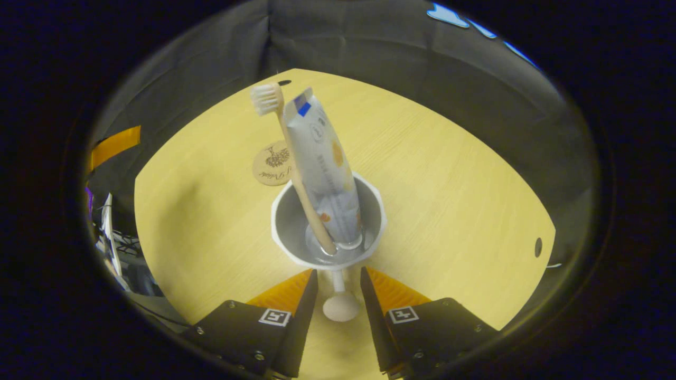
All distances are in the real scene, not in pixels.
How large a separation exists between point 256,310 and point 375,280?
89mm

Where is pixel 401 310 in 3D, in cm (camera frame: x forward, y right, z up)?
(6.6, 3.3, -7.0)

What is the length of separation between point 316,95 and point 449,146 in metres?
0.334

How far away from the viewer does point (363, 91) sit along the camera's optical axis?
37.1 cm

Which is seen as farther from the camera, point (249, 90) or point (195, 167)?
point (249, 90)

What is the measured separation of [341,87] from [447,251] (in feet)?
1.593

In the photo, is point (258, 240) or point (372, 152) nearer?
point (258, 240)

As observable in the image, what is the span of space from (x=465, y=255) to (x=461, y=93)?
406 mm

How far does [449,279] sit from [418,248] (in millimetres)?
73

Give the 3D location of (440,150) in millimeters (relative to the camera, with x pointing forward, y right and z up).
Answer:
(270, 191, 93)

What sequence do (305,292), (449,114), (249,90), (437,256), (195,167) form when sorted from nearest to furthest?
(305,292) → (437,256) → (195,167) → (449,114) → (249,90)

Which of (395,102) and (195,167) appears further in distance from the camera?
(395,102)

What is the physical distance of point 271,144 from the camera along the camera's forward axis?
0.272 meters

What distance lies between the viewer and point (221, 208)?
0.721 ft

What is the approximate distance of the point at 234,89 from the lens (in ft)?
2.314

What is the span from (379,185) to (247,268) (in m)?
0.223

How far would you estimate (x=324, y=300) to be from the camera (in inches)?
6.38

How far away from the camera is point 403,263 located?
18.1 centimetres

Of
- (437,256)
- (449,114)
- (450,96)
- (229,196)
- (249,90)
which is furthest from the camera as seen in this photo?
(249,90)

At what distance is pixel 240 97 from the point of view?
384 mm

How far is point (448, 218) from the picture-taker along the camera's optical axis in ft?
0.674

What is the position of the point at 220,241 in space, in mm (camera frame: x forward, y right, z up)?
(195, -174, -79)

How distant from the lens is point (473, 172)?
0.245 meters
